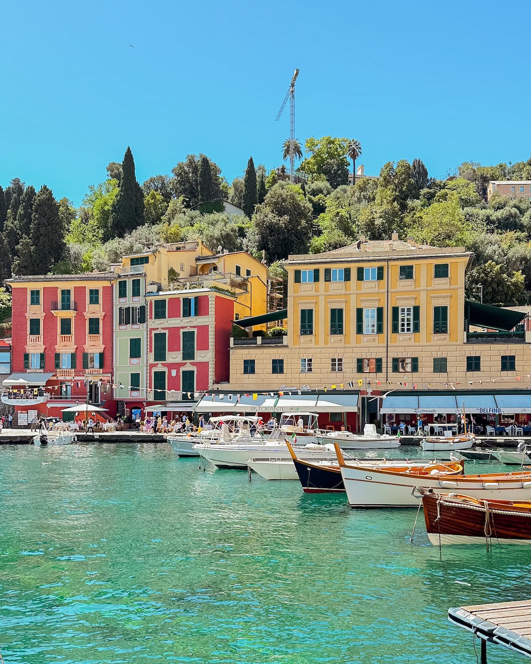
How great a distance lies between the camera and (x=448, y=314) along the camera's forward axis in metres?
54.5

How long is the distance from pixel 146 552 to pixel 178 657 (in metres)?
7.81

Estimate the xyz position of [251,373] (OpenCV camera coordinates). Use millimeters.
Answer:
(-1130, 3354, 58312)

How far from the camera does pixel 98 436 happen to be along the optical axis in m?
54.5

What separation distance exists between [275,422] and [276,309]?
3085 centimetres

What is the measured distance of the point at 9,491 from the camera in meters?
32.1

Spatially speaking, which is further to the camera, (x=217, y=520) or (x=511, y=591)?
(x=217, y=520)

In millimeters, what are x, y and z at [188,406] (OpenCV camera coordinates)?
(-6183, 5970, 57594)

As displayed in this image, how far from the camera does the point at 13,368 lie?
214 feet

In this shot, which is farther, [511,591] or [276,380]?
[276,380]

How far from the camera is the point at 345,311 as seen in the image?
57125 mm

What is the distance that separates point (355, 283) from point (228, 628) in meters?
43.9

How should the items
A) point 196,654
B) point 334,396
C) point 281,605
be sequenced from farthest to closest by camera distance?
point 334,396
point 281,605
point 196,654

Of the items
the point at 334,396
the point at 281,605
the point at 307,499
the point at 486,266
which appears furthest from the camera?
the point at 486,266

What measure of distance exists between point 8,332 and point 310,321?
111 feet

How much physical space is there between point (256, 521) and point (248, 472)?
10754 millimetres

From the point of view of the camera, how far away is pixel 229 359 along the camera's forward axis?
60.1 m

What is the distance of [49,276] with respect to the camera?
65688 millimetres

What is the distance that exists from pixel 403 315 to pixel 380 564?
3772cm

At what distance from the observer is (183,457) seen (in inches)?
1811

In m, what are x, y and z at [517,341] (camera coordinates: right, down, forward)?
(18.50, 0.70, 52.91)

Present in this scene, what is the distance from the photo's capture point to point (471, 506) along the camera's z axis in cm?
2077

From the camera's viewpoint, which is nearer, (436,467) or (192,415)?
(436,467)
